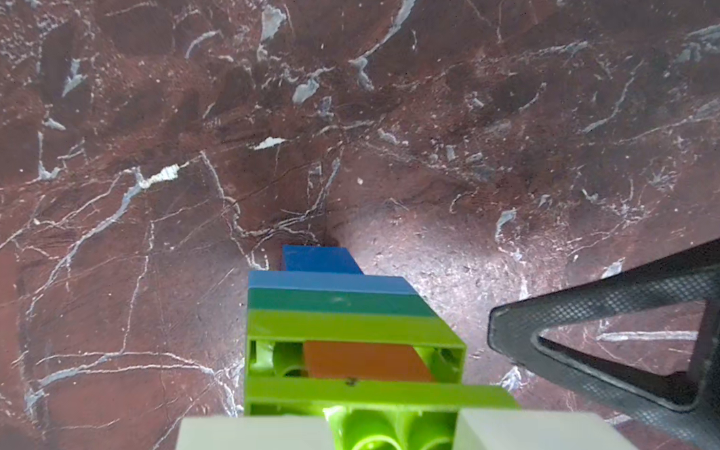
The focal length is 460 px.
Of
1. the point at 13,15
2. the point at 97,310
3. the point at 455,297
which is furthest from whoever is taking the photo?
the point at 455,297

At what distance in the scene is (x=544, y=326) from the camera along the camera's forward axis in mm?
170

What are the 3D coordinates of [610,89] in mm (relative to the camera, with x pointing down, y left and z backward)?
(-58, -111, -246)

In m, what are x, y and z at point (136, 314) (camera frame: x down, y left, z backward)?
(0.043, 0.114, -0.213)

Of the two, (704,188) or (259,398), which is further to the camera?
(704,188)

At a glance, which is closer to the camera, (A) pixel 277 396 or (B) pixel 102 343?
(A) pixel 277 396

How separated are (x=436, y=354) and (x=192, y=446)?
0.079 metres

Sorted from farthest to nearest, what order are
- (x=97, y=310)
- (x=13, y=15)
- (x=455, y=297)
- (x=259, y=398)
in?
(x=455, y=297)
(x=97, y=310)
(x=13, y=15)
(x=259, y=398)

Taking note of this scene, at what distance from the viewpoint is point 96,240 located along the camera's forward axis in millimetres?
201

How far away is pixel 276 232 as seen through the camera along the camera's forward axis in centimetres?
22.2

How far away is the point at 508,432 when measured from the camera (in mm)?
103

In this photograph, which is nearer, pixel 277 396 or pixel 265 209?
pixel 277 396

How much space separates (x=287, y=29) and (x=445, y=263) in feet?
0.432

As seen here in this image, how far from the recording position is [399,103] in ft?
0.733

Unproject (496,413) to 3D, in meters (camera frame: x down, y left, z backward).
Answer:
(0.039, -0.028, -0.109)

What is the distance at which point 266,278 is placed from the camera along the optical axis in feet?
0.567

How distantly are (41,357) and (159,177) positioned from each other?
111 millimetres

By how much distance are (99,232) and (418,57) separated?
0.556 feet

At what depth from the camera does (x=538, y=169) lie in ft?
0.809

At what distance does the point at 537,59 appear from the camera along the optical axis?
9.22 inches

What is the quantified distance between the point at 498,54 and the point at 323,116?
0.272ft

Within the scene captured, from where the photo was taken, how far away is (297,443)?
8.9 cm

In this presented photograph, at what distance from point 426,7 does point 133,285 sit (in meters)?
0.184
